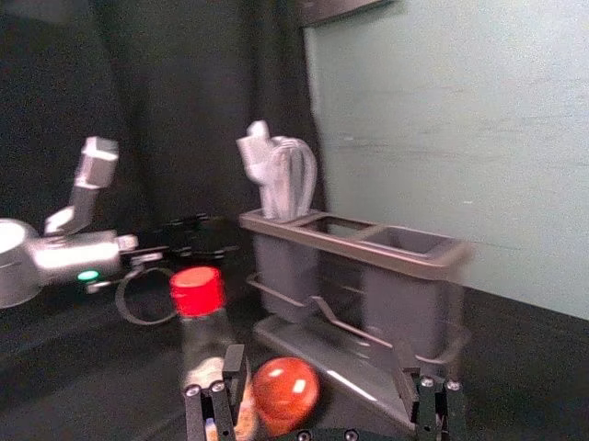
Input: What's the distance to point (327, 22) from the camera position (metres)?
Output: roughly 0.916m
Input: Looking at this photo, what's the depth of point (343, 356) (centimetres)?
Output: roughly 39.6cm
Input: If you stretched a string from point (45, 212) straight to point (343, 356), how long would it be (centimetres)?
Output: roughly 70.3cm
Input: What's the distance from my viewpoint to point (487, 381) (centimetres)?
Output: roughly 36.7cm
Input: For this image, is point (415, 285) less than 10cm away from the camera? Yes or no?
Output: no
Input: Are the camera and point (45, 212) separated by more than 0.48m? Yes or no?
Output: yes
